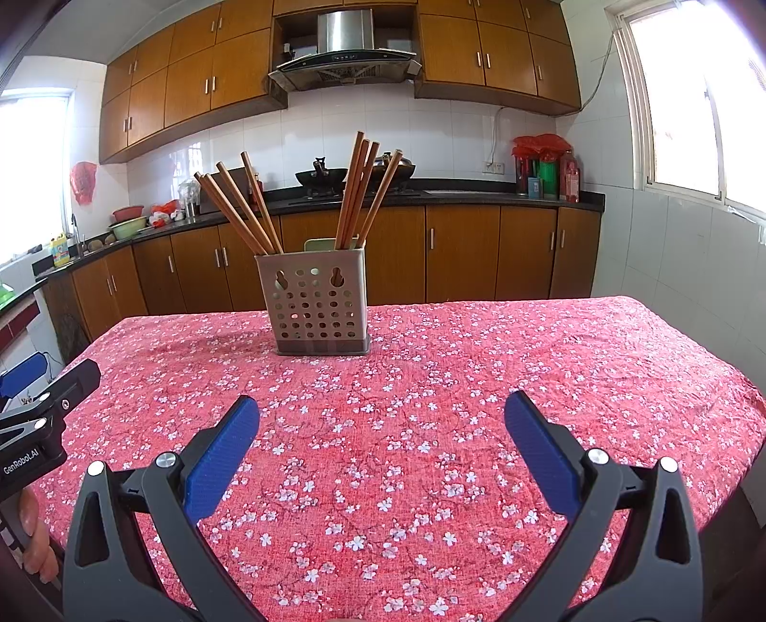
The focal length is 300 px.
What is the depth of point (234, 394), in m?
0.299
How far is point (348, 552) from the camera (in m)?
0.146
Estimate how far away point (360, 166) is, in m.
0.249
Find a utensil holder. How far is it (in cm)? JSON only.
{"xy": [315, 290], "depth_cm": 33.8}
